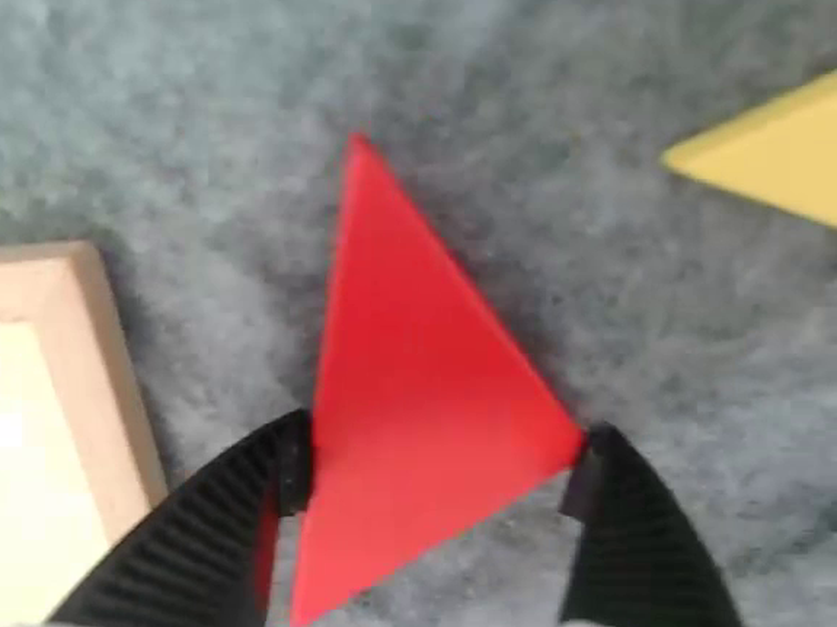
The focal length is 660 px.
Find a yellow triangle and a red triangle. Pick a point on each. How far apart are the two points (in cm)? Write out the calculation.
Yellow triangle: pixel (773, 154), depth ≈ 9.0 cm
Red triangle: pixel (437, 424), depth ≈ 11.0 cm
Gap in the image plane ≈ 5.9 cm
Depth gap = 11.0 - 9.0 = 2.0 cm
Straight-line distance = sqrt(gap in the image plane^2 + depth gap^2) = sqrt(5.9^2 + 2.0^2) = 6.2 cm
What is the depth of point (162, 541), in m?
0.090
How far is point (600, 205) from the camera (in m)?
0.101
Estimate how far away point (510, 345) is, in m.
0.105
